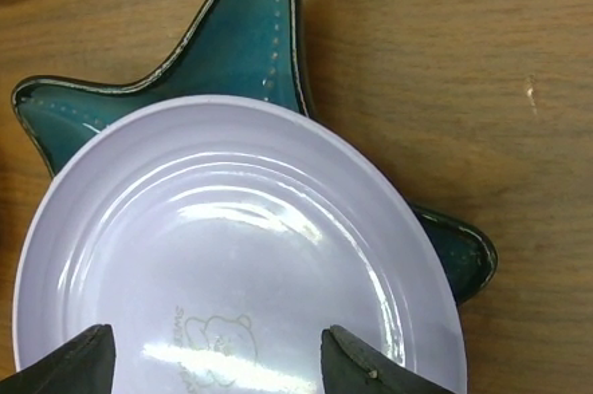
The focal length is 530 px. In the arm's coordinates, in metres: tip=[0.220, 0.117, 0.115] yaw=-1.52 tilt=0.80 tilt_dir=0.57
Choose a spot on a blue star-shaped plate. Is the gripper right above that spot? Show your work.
Blue star-shaped plate: at (240, 47)
Where the gripper would land: (291, 287)
Error right in the picture ~ -0.023 m
Error up in the picture ~ 0.090 m
Picture right, in the arm's axes = (cos(yaw), sin(yaw)) = (cos(-1.52), sin(-1.52)) = (0.051, -0.999)
Picture up, in the arm's axes = (-sin(yaw), cos(yaw)) = (0.999, 0.051)
Move = error right * picture right + error up * picture up = -0.023 * (0.051, -0.999) + 0.090 * (0.999, 0.051) = (0.089, 0.028) m
New position = tip + move = (0.220, 0.117) + (0.089, 0.028) = (0.309, 0.145) m
Distance to move = sqrt(0.089**2 + 0.028**2) = 0.093 m
Lined up (within 0.02 m)? 0.093 >= 0.02, so no
